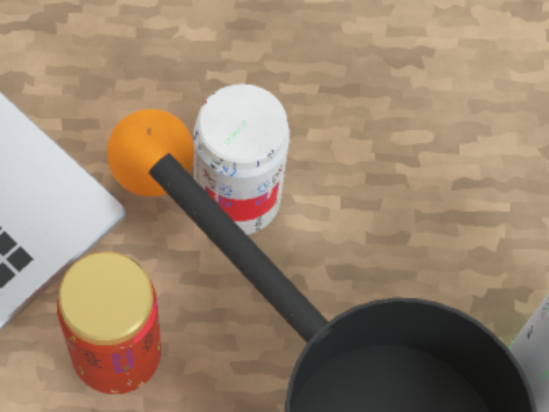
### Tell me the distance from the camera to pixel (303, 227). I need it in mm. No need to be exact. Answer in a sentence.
That's 1008 millimetres.

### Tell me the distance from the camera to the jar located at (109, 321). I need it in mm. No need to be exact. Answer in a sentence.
That's 828 millimetres.

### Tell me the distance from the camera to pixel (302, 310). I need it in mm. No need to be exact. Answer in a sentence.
That's 874 millimetres.

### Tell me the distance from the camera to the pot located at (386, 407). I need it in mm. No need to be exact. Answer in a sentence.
That's 945 millimetres.

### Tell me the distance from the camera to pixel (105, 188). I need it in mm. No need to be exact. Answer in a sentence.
That's 1000 millimetres.

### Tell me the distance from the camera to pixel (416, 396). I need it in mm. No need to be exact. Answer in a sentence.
That's 951 millimetres.

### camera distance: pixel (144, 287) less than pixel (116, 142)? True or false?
true

